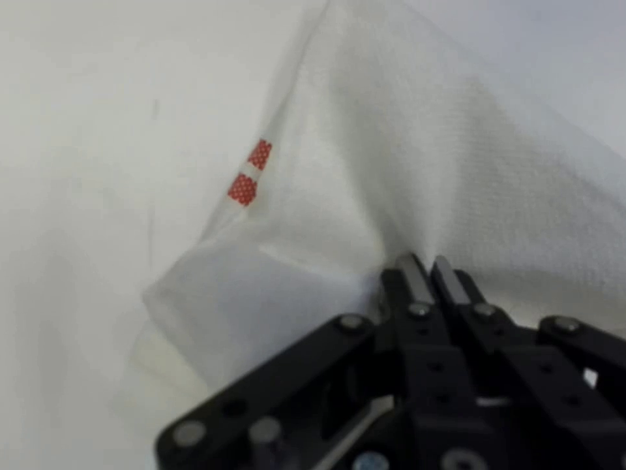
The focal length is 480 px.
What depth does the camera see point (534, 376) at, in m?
roughly 0.095 metres
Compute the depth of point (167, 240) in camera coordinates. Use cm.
roughly 18.9 centimetres
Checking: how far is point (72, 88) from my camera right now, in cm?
roughly 19.5 centimetres
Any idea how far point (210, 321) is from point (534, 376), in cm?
roughly 12.0 centimetres
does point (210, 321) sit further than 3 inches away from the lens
yep
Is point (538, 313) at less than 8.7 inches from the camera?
yep
